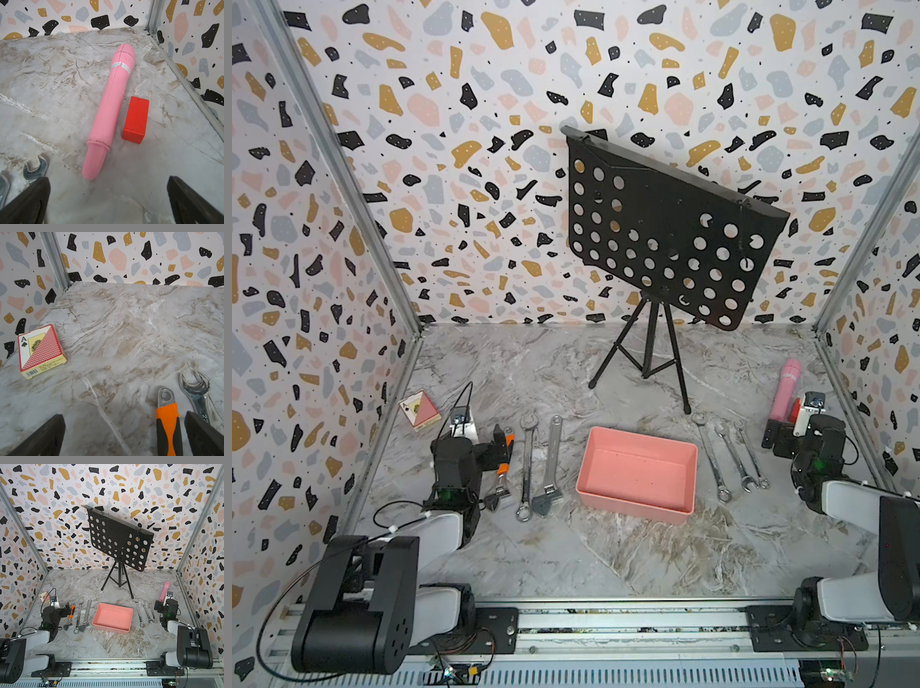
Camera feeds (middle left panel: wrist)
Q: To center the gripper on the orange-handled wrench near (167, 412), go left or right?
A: Right
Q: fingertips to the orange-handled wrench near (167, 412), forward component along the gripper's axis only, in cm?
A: 4.5 centimeters
